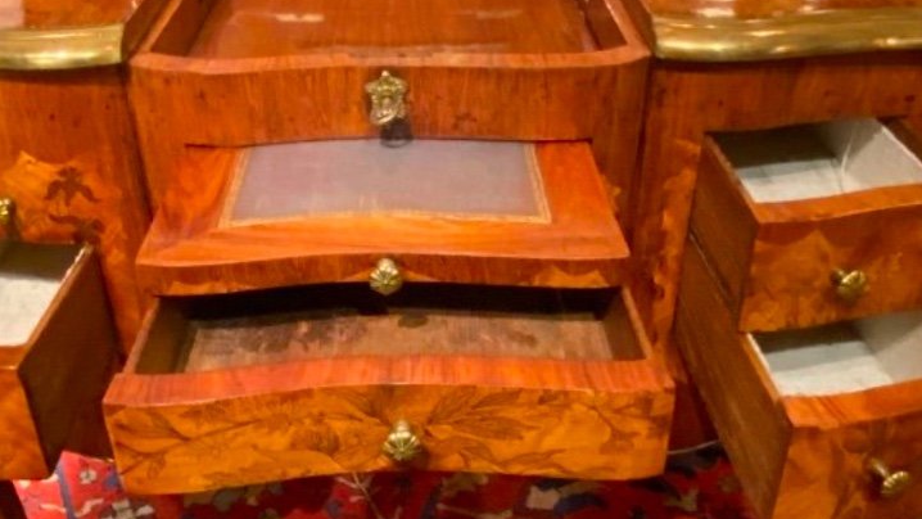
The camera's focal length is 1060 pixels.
- how long is the thing, the open drawer located at 391,388
In mm, please.
- Approximately 358 mm.
- Which is farther from the spot the photo was taken from, the open drawer located at 391,388 or the antique dressing table located at 393,90?
- The antique dressing table.
